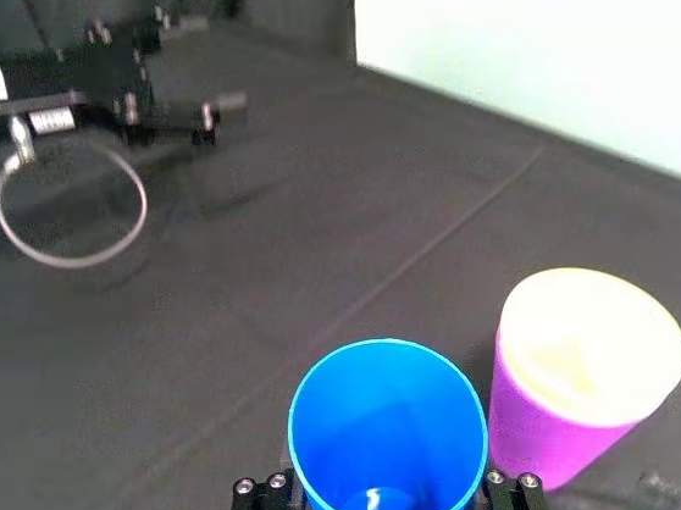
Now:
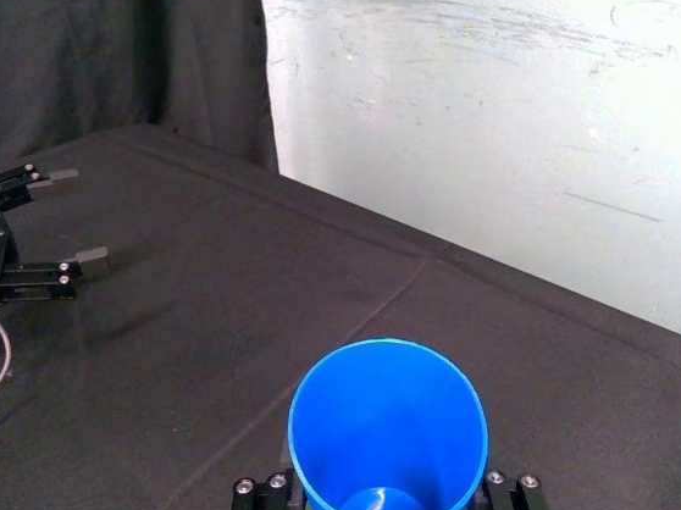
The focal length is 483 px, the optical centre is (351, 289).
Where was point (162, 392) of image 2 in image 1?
[285, 256]
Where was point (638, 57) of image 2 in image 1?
out of view
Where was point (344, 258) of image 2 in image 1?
[454, 142]
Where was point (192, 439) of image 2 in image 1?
[321, 298]
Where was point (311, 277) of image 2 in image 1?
[422, 159]
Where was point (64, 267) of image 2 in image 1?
[206, 111]
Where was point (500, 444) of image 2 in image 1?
hidden
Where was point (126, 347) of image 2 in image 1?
[241, 216]
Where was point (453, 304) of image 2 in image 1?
[576, 188]
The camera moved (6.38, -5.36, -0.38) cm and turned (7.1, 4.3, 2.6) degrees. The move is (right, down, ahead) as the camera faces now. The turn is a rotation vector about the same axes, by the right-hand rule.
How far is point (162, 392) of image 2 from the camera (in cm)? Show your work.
In image 1: (285, 256)
Lens distortion: small
With the camera's turn undone = (285, 256) rotated by (-7.1, -4.3, -2.6) degrees = (248, 320)
Parallax in x = 248 - 162 = 86 px
Pixels from centre = 248 - 351 = -103 px
Depth = (focal length * move right - pixels from centre * move ahead) / parallax = (483 * 6.38 - (-103) * (-0.38)) / 86 = (3081.54 - 39.14) / 86 = 3042.4 / 86 = 35.4 cm
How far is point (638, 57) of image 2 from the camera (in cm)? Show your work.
In image 1: out of view, so can't triangulate
Depth ~ 52.5 cm
